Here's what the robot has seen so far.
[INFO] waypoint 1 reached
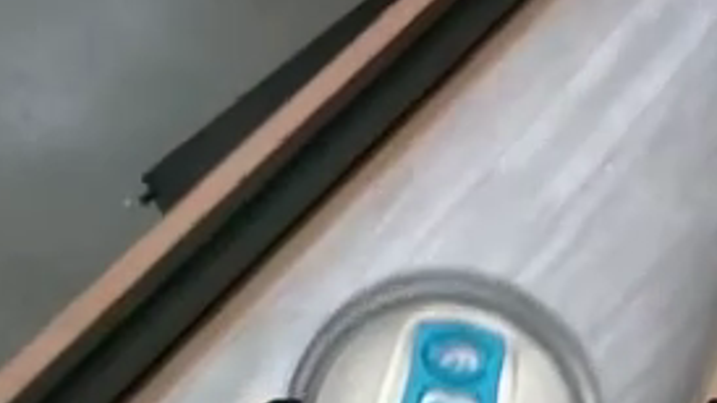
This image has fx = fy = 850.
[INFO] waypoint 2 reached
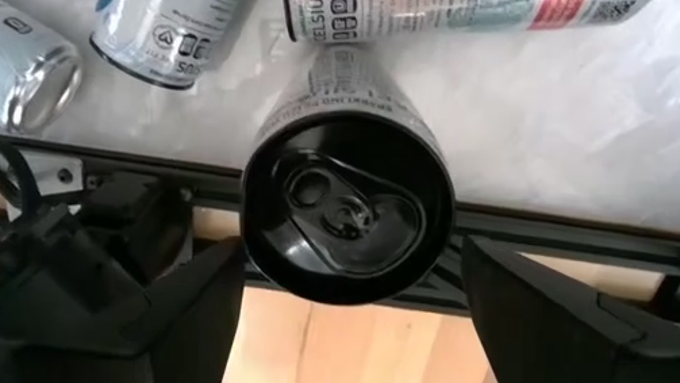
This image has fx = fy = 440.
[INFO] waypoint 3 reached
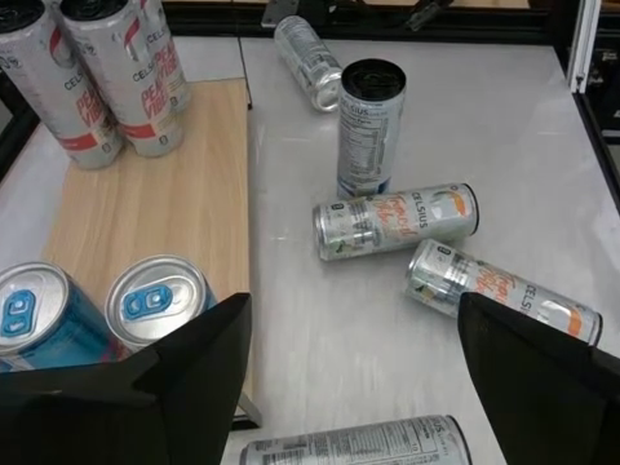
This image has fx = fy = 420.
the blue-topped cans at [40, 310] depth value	8.4 inches
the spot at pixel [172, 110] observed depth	17.4 inches
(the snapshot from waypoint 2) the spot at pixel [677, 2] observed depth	9.3 inches
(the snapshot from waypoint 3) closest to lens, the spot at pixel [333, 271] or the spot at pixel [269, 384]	The spot at pixel [269, 384]
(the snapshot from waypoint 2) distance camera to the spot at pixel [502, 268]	3.5 inches
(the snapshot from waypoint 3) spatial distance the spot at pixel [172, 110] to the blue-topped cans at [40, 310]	11.2 inches
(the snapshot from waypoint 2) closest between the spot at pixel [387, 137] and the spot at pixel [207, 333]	The spot at pixel [207, 333]
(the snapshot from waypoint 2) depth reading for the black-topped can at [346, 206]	4.4 inches
